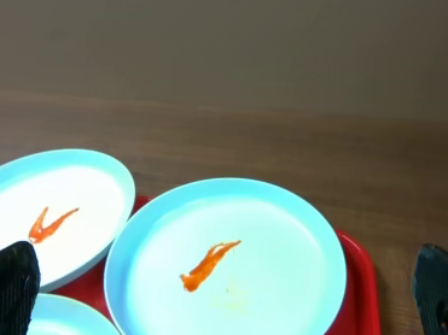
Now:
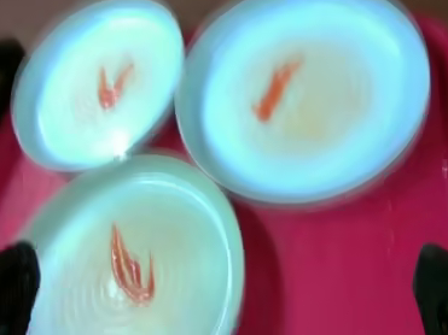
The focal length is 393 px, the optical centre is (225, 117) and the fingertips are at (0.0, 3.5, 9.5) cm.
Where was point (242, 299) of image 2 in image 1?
out of view
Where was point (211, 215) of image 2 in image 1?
out of view
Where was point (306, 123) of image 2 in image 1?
[229, 300]
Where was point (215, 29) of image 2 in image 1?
[167, 198]
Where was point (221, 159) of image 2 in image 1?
[137, 317]
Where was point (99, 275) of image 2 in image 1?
out of view
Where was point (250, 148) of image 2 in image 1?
[169, 312]
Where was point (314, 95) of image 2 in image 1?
[242, 276]
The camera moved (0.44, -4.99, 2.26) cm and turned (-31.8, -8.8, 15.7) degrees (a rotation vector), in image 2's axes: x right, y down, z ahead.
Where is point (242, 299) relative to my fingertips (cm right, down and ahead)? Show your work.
Same point in image 1: out of view, so can't triangulate
Depth ≈ 22.6 cm
Right of the camera = (x - centre x) · depth / focal length = (242 - 225) · 22.6 / 393 = 1.0 cm
Down from the camera = (y - centre y) · depth / focal length = (299 - 117) · 22.6 / 393 = 10.5 cm
Offset = (right, down, depth) - fingertips = (1.0, 10.5, 22.6) - (0.0, 3.5, 9.5) = (1.0, 7.0, 13.1) cm
If I closed now, would that point be between the fingertips? no
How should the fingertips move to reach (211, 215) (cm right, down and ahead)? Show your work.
Same point in image 1: out of view, so can't triangulate
Depth ≈ 27.2 cm
Right of the camera = (x - centre x) · depth / focal length = (211 - 225) · 27.2 / 393 = -1.0 cm
Down from the camera = (y - centre y) · depth / focal length = (215 - 117) · 27.2 / 393 = 6.8 cm
Offset = (right, down, depth) - fingertips = (-1.0, 6.8, 27.2) - (0.0, 3.5, 9.5) = (-1.0, 3.3, 17.7) cm
If I closed now, would that point be between the fingertips? no
